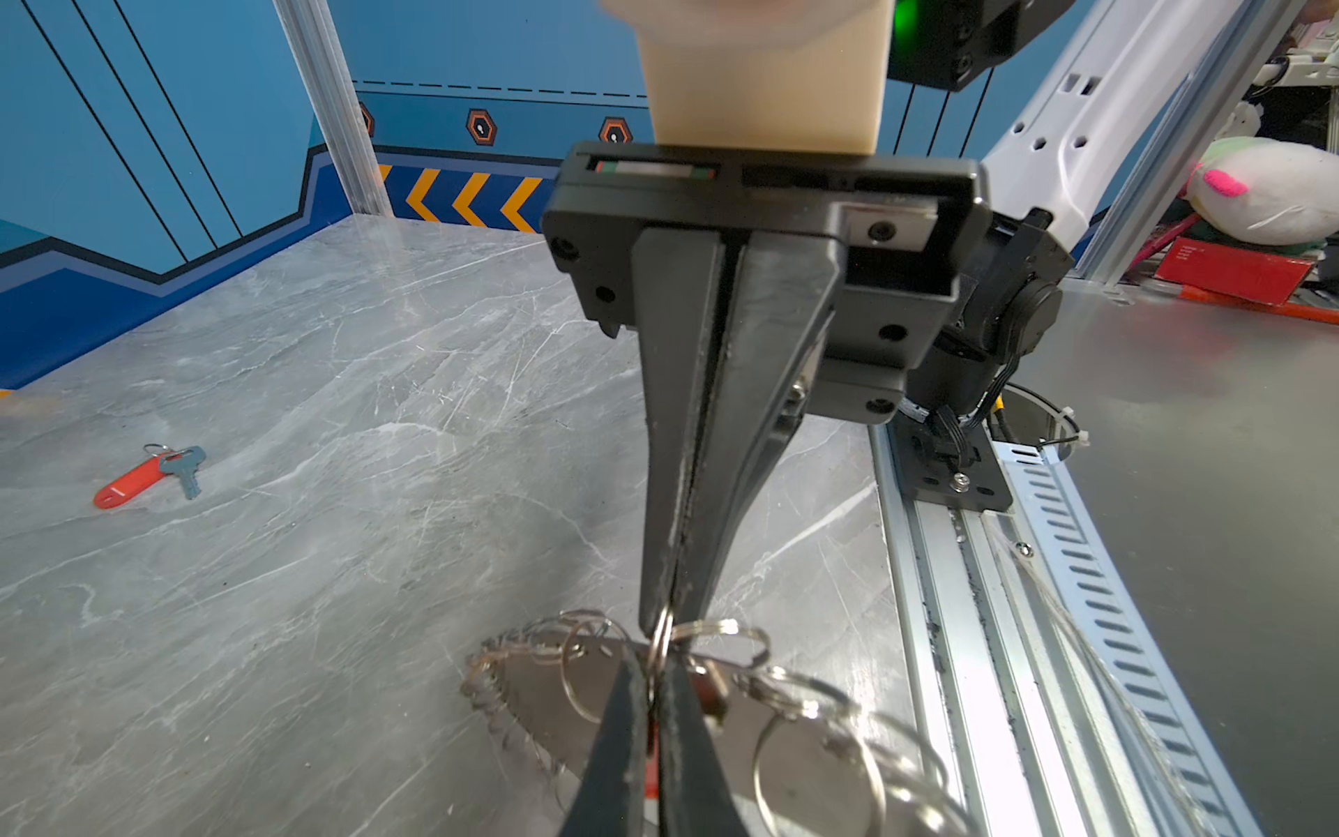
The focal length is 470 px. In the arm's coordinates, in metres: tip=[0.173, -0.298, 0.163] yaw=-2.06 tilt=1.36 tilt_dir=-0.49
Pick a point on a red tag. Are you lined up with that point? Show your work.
Red tag: at (126, 485)
Spot straight below the gripper: below the image
Offset right in the image ≈ -0.355 m
Offset up in the image ≈ 0.180 m
Image right, in the arm's axes = (cos(yaw), sin(yaw)) = (cos(-2.06), sin(-2.06)) = (-0.470, -0.883)
Image up, in the arm's axes = (-sin(yaw), cos(yaw)) = (0.883, -0.470)
Move = offset right × image right + offset up × image up = -0.355 × (-0.470, -0.883) + 0.180 × (0.883, -0.470) = (0.326, 0.229) m
Target = tip + move = (0.173, -0.298) + (0.326, 0.229) = (0.499, -0.069) m
Distance to move = √(0.326² + 0.229²) = 0.398 m
Lined up (within 0.02 m)? 0.398 ≥ 0.02, so no
